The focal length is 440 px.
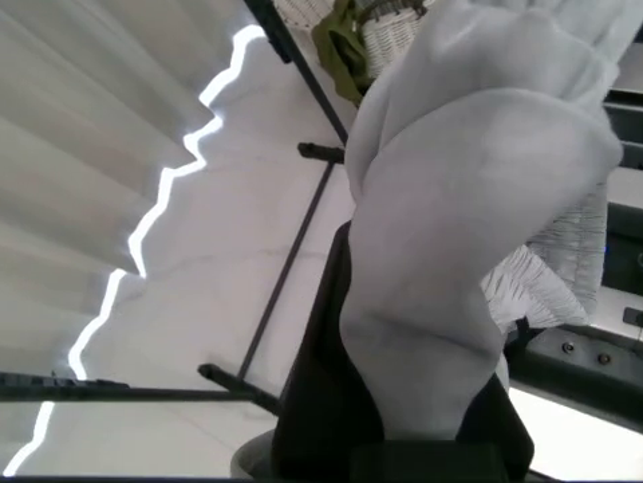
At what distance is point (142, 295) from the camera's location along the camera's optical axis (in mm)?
1410

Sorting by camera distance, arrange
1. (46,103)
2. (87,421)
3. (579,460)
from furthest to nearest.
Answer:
1. (87,421)
2. (46,103)
3. (579,460)

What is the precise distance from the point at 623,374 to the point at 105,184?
1.37 metres

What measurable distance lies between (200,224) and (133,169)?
0.883 feet

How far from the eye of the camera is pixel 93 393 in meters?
0.69

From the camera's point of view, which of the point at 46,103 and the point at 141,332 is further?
the point at 141,332

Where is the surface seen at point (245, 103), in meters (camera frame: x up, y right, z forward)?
(0.480, -0.263, 1.533)

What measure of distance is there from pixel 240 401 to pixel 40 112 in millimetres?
904

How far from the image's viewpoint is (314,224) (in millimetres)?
1291

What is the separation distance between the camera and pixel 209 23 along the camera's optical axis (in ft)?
4.84

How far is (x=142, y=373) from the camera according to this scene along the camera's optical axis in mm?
1313

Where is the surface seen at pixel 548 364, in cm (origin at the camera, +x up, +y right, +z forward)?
(-9.7, 17.9, 33.4)

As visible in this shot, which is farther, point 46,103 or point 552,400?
point 46,103

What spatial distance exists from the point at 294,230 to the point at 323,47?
1.870ft

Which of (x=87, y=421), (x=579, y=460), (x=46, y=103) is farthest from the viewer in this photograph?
(x=87, y=421)

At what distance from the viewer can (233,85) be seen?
158.4 centimetres

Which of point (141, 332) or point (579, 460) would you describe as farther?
point (141, 332)

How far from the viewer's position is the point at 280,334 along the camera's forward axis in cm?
119.9

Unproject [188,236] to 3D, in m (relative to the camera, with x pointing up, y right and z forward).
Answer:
(0.015, -0.429, 1.425)

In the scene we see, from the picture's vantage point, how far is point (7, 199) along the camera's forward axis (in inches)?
43.88

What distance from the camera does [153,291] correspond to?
1399 millimetres

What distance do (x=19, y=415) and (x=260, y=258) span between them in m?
0.84

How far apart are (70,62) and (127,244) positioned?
0.56 metres
